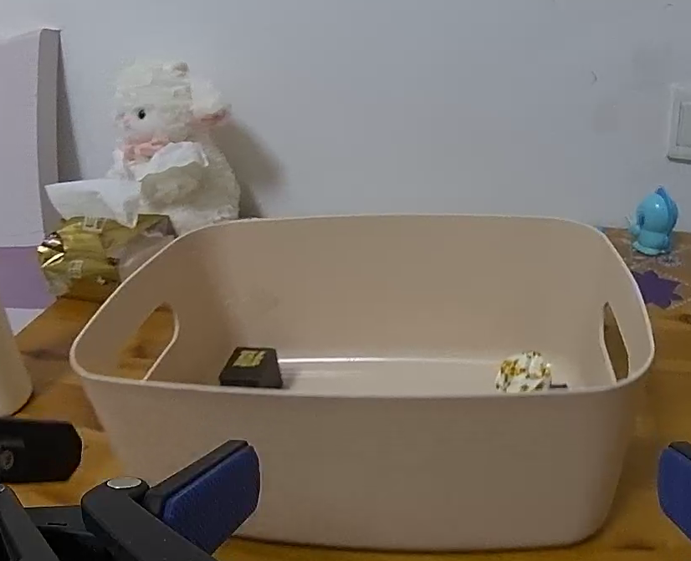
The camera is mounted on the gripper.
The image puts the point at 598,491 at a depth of 26.9 centimeters.
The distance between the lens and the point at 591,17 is 58.8 centimeters.
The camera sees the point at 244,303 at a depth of 47.6 centimeters.
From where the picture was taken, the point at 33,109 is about 75.2 centimeters away.
